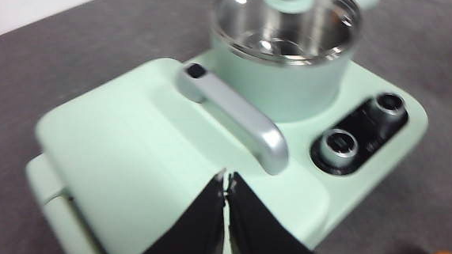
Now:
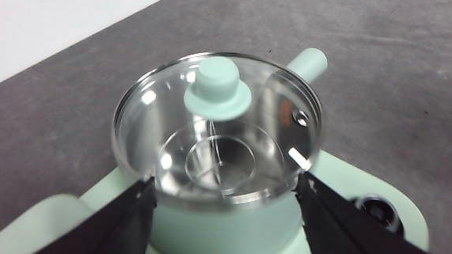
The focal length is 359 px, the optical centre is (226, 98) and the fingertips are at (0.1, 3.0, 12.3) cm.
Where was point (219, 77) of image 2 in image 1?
out of view
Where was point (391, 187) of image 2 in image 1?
[407, 93]
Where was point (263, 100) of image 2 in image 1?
[316, 17]
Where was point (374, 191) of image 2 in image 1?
[391, 90]
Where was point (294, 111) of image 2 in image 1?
[341, 16]
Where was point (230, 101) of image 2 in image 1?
[297, 1]
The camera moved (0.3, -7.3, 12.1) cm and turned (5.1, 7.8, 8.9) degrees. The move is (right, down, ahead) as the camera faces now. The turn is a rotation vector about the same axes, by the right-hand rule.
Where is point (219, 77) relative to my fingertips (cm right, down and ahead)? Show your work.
Same point in image 1: out of view, so can't triangulate
Estimated depth ≈ 24.2 cm
Right of the camera = (x - centre x) · depth / focal length = (219 - 226) · 24.2 / 359 = -0.5 cm
Down from the camera = (y - centre y) · depth / focal length = (77 - 98) · 24.2 / 359 = -1.4 cm
Offset = (right, down, depth) - fingertips = (-0.5, -1.4, 24.2) - (0.1, 3.0, 12.3) = (-0.6, -4.4, 11.9) cm
Between the fingers? no
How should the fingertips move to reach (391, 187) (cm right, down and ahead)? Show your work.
Same point in image 1: (407, 93)
Lens distortion: small
With the camera's turn undone = (407, 93) rotated by (-5.1, -7.8, -8.9) degrees = (349, 102)
Parallax in y = 102 - 187 = -85 px
Pixels from centre = 102 - 98 = 4 px
Depth = (focal length · move down - pixels from centre · move ahead) / parallax = (359 · (-7.3) - 4 · 12.1) / (-85) = (-2620.7 - 48.4) / (-85) = -2669.1 / (-85) = 31.4 cm
Right of the camera = (x - centre x) · depth / focal length = (391 - 226) · 31.4 / 359 = 14.4 cm
Down from the camera = (y - centre y) · depth / focal length = (187 - 98) · 31.4 / 359 = 7.8 cm
Offset = (right, down, depth) - fingertips = (14.4, 7.8, 31.4) - (0.1, 3.0, 12.3) = (14.3, 4.8, 19.1) cm
Between the fingers? no
